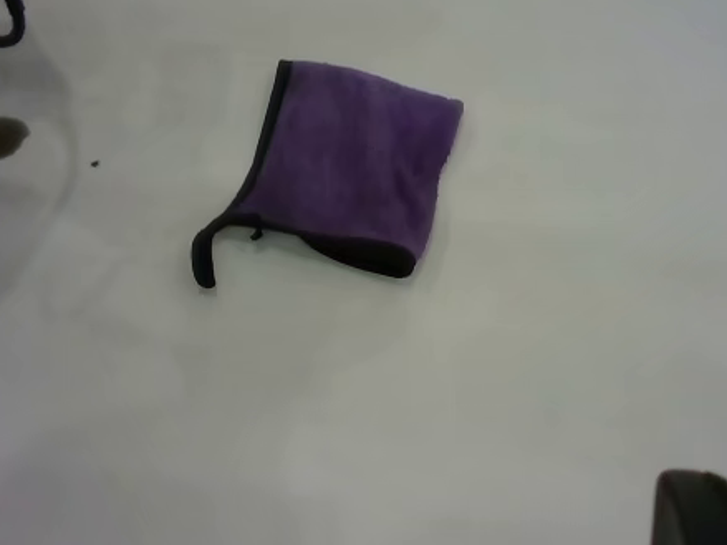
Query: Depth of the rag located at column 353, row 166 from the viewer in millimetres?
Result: 569
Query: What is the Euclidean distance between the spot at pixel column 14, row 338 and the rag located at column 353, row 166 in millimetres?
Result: 201
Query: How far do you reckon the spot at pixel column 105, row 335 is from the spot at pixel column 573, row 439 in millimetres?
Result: 243
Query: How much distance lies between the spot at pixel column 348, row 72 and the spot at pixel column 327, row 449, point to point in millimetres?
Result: 235
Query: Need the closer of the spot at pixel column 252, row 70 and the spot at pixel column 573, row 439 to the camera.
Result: spot at pixel column 573, row 439
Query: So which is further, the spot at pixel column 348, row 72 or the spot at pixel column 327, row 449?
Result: spot at pixel column 348, row 72
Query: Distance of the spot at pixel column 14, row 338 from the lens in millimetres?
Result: 521
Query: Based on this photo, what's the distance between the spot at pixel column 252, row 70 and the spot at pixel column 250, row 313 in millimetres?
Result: 168
